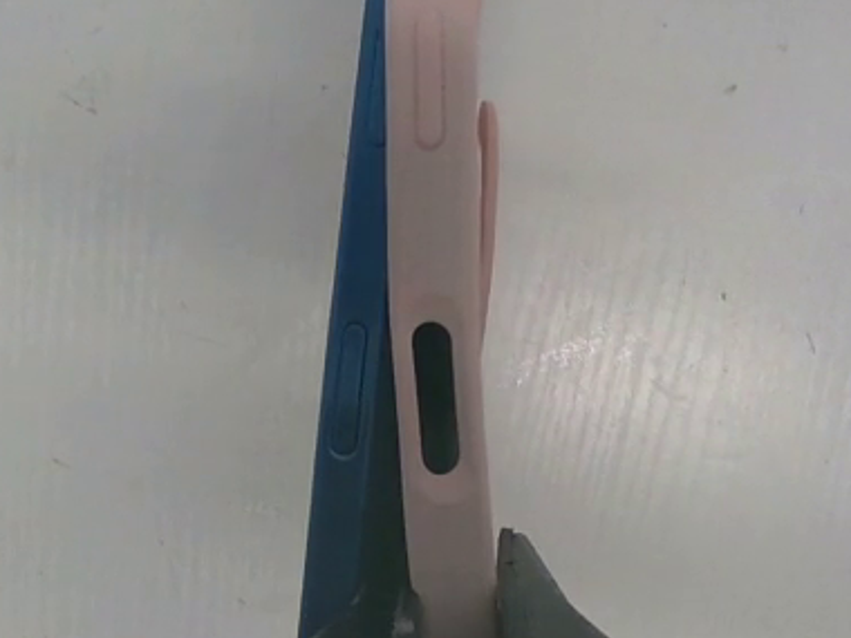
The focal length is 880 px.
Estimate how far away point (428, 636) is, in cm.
11.1
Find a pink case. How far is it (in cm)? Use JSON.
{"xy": [440, 130], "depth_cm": 10.8}
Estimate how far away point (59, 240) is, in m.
0.219
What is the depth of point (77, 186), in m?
0.217
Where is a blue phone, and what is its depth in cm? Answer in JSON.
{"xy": [357, 560], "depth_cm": 11.4}
